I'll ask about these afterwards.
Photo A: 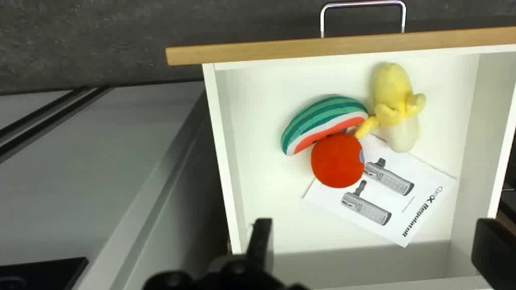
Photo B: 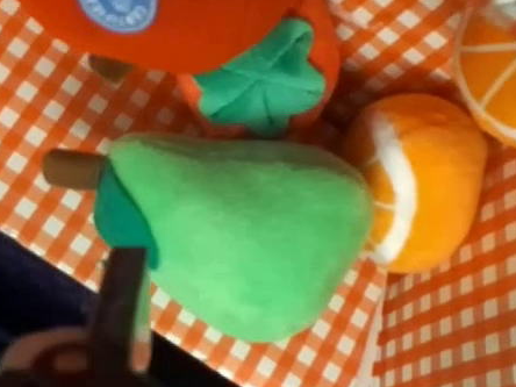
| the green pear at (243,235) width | 2.4 inches. |
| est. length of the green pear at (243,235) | 3.4 inches. |
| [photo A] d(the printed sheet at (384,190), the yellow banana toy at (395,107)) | 6.4 inches. |
